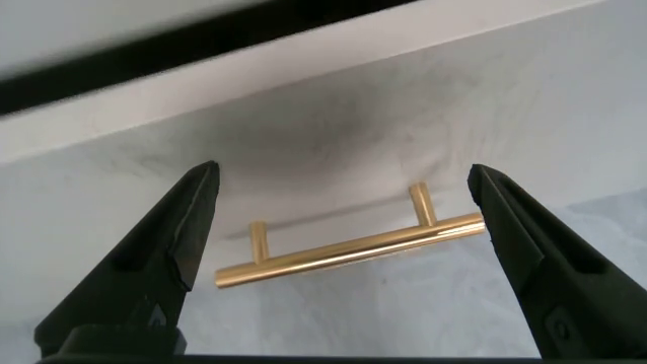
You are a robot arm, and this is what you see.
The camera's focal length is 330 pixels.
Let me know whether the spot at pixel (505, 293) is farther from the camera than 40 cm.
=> Yes
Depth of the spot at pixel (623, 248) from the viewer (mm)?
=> Approx. 570 mm
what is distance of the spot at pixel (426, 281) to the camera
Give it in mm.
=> Approx. 617 mm
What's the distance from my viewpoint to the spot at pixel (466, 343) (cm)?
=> Approx. 56.3 cm
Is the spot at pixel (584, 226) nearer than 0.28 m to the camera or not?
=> No
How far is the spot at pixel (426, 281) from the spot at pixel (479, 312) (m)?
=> Approx. 0.100 m
